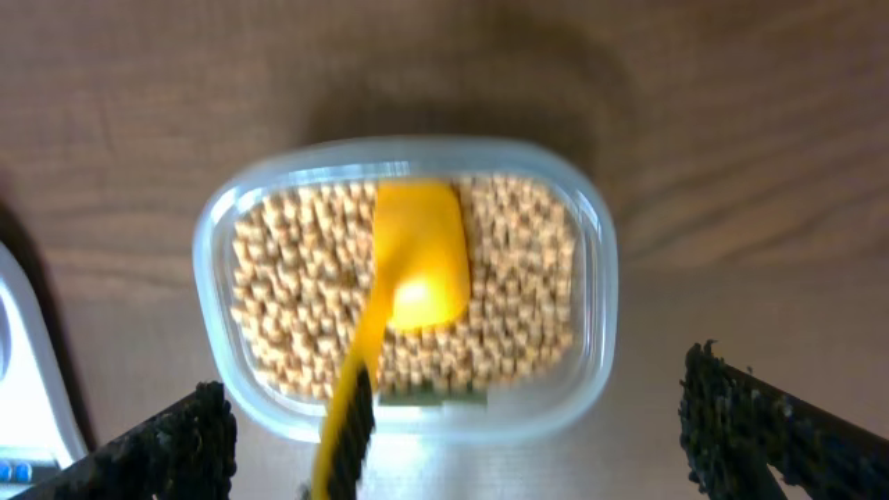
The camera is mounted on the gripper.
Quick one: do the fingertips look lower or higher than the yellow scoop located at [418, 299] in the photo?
lower
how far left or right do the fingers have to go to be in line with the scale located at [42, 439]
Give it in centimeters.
left by 24.6 cm
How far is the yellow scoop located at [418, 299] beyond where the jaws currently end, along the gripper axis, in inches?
3.0 in
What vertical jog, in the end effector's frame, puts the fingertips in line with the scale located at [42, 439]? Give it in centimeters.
down by 15.1 cm
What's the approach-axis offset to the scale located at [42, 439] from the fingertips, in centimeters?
12.8 cm
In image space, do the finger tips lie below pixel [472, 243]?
yes
